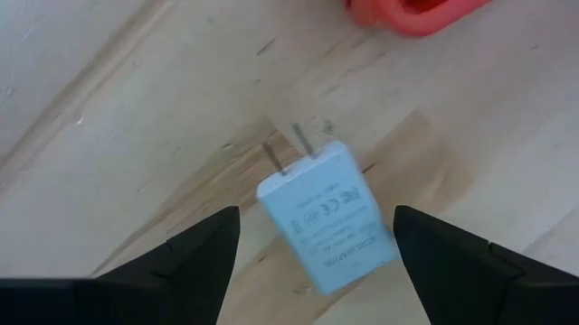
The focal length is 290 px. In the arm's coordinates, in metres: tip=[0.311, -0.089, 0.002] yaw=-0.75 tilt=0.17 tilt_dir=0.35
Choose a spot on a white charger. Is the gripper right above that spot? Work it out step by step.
White charger: at (327, 217)
Where the gripper would land: (319, 216)
Gap right in the picture ≈ 0.003 m
Gap up in the picture ≈ 0.001 m
Picture right, in the arm's axes = (cos(yaw), sin(yaw)) = (cos(-0.75), sin(-0.75)) = (0.732, -0.682)
Picture up, in the arm's axes = (-sin(yaw), cos(yaw)) = (0.682, 0.732)
Move = gap right × picture right + gap up × picture up = 0.003 × (0.732, -0.682) + 0.001 × (0.682, 0.732) = (0.003, -0.001) m
Target = tip + move = (0.311, -0.089) + (0.003, -0.001) = (0.314, -0.090) m
Length of the move = √(0.003² + (-0.001)²) = 0.003 m
Lined up (within 0.02 m)? 0.003 < 0.02, so yes
